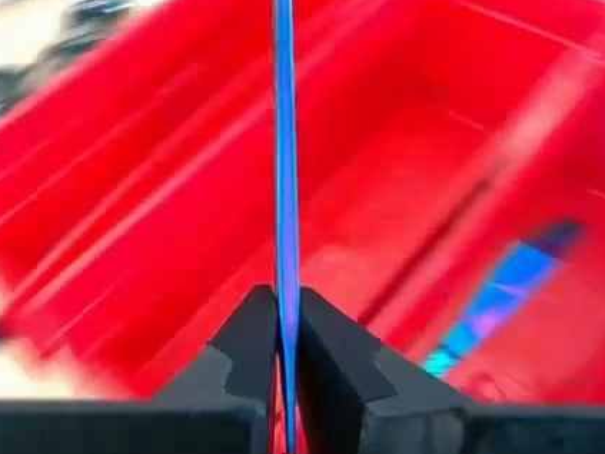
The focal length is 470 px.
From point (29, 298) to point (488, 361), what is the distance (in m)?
0.224

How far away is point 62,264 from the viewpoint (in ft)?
0.606

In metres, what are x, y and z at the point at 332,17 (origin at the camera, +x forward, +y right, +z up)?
(0.255, 0.015, 0.113)

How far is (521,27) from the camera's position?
26.5 centimetres

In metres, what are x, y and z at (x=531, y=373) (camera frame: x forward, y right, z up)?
(0.251, 0.114, -0.074)

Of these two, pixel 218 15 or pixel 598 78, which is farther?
pixel 218 15

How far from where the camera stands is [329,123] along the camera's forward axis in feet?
0.928

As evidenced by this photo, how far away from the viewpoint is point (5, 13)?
0.434 metres

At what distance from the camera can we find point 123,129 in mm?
282

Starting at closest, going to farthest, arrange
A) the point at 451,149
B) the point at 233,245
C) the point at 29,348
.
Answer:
the point at 29,348 < the point at 233,245 < the point at 451,149

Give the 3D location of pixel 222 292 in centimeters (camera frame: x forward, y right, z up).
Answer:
(28.3, -5.0, -4.0)

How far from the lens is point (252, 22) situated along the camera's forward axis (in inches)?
12.71

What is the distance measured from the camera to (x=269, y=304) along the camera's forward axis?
0.305 feet

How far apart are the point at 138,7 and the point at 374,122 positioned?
0.856 feet

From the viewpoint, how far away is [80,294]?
190 mm

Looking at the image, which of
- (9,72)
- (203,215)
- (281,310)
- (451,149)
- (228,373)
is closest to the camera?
(228,373)

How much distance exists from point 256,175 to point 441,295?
0.397 feet

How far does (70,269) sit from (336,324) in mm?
141

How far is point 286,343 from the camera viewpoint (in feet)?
0.290

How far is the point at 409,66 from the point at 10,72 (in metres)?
0.345

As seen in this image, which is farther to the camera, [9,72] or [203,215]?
[9,72]

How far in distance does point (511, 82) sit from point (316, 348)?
0.265 meters

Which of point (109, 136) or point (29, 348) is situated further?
point (109, 136)
